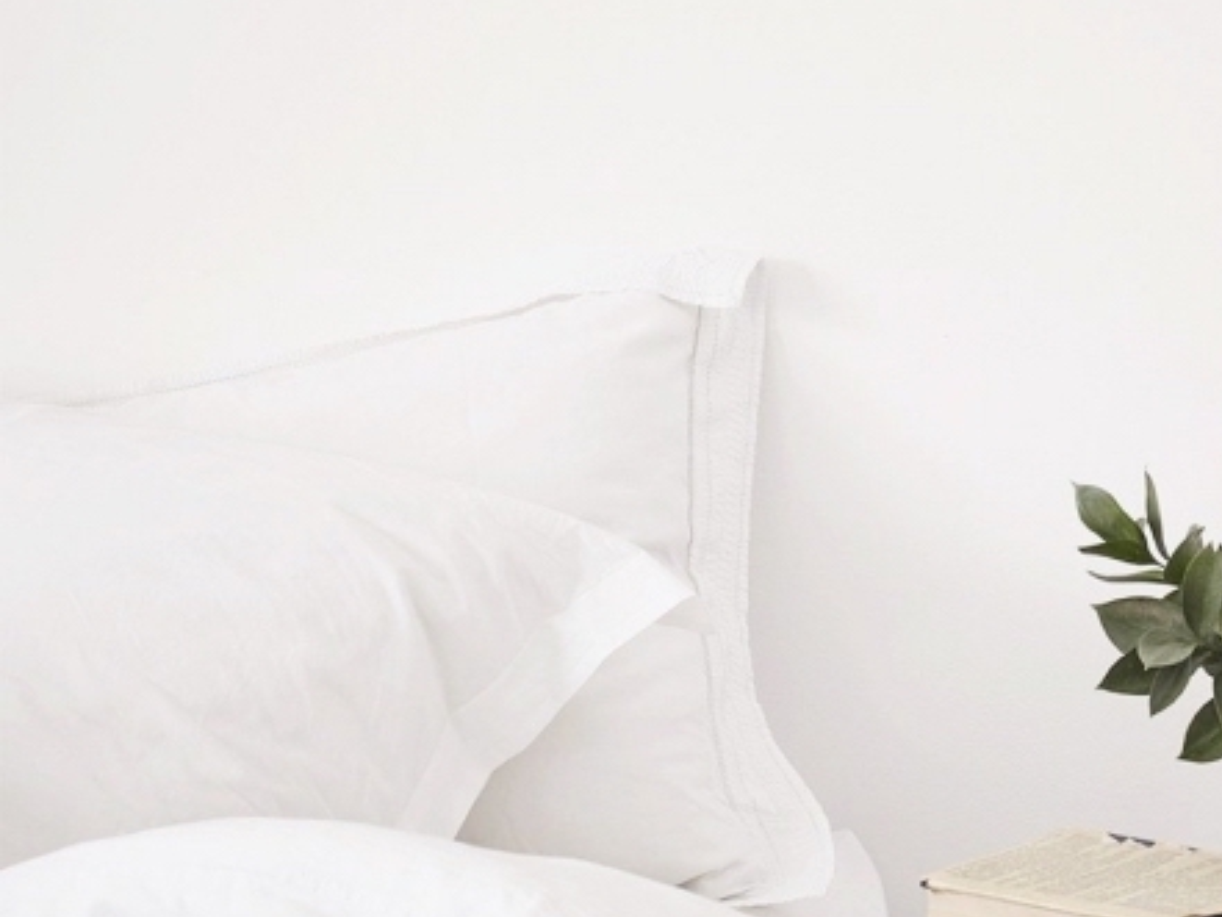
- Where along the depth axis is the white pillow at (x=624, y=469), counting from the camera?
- It's 1.89 meters away.
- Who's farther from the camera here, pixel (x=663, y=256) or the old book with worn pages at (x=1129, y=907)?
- I think pixel (x=663, y=256).
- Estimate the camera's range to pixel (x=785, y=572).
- It's about 2.02 meters away.
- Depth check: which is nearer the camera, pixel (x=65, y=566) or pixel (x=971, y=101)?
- Pixel (x=65, y=566) is nearer.
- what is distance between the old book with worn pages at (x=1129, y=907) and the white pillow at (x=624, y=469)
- Roughly 0.48 meters in a straight line.
